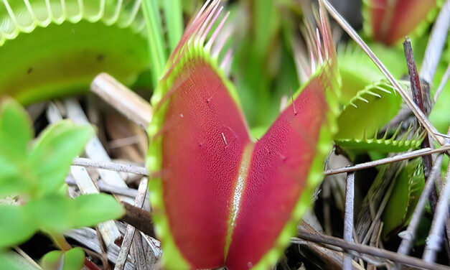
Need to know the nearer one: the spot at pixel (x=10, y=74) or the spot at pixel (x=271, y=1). The spot at pixel (x=10, y=74), I think.
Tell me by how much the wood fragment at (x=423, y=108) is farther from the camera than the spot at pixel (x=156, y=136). The wood fragment at (x=423, y=108) is 21 millimeters farther back.
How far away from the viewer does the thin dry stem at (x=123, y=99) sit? It's 100 millimeters away.
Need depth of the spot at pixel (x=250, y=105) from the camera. That's 117 millimeters.
